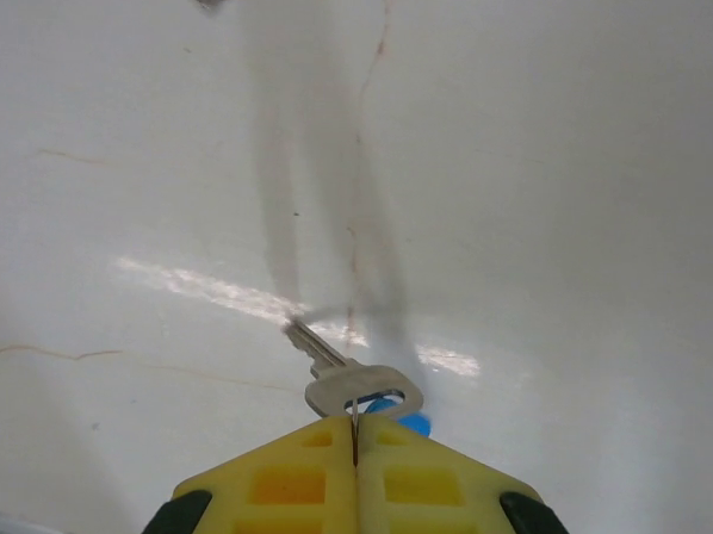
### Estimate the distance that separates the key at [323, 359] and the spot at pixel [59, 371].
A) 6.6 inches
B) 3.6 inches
B) 3.6 inches

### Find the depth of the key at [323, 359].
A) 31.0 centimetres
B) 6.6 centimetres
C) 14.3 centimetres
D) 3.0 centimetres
C) 14.3 centimetres

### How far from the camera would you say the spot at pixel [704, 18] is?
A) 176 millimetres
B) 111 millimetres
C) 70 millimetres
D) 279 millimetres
B) 111 millimetres

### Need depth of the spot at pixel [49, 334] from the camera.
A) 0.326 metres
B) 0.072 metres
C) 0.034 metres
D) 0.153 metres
D) 0.153 metres

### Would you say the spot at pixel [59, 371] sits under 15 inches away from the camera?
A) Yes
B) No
A) Yes

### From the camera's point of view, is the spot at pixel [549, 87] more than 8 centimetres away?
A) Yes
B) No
A) Yes

